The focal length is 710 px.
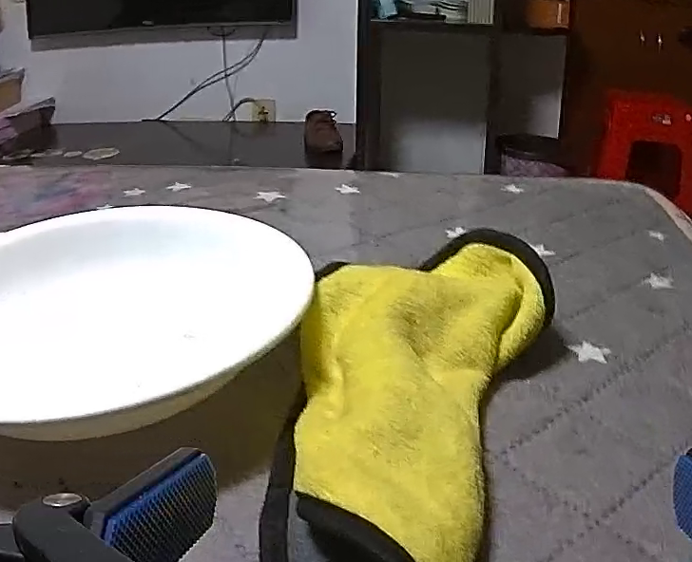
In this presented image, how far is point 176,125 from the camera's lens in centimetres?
239.5

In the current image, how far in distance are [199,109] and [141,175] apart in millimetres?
1906

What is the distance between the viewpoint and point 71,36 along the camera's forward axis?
2379mm

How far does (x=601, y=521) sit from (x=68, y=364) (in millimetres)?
255

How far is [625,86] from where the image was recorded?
2139mm

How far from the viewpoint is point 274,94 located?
2381mm

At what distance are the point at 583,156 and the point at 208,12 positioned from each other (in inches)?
52.10

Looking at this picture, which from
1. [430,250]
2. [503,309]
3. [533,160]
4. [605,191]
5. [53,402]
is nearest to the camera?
[53,402]

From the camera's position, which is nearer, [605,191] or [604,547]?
[604,547]

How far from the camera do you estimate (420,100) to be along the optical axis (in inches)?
88.11

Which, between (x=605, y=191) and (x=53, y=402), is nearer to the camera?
(x=53, y=402)

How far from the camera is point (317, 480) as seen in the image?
0.726 feet

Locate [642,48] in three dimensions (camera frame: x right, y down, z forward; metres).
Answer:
(0.940, -0.761, 2.070)

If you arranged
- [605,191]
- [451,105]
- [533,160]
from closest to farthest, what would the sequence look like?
[605,191]
[533,160]
[451,105]

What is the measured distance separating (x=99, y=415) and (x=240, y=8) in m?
2.237

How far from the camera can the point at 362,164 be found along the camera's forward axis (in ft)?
6.687

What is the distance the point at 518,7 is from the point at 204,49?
3.525 ft

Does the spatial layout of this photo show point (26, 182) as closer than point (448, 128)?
Yes

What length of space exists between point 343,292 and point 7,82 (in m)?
2.470

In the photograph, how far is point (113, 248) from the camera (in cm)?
41.5

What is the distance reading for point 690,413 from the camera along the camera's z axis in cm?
29.3

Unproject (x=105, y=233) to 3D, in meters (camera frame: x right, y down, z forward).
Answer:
(-0.148, -0.029, 0.417)

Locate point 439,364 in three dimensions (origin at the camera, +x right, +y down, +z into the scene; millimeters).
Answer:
(41, 36, 308)
